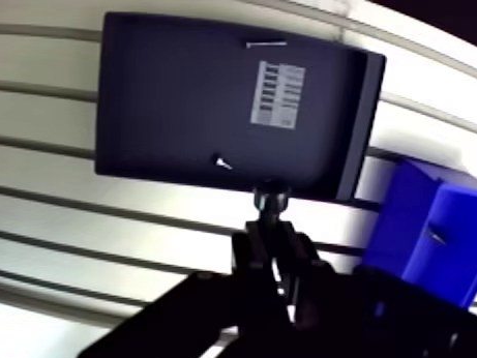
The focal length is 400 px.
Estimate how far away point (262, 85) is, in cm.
29.5
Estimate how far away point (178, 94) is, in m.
0.300
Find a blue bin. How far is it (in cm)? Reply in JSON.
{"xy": [455, 228], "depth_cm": 33.6}
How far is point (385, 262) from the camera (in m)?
0.319
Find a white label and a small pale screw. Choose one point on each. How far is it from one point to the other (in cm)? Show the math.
White label: at (278, 92), depth ≈ 29.7 cm
Small pale screw: at (220, 161), depth ≈ 31.6 cm
Gap in the image plane ≈ 6.9 cm
Depth gap = 31.6 − 29.7 = 1.9 cm
Total distance = √(gap in the image plane² + depth gap²) = √(6.9² + 1.9²) = 7.2 cm
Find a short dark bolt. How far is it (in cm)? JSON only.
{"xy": [271, 197], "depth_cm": 16.4}
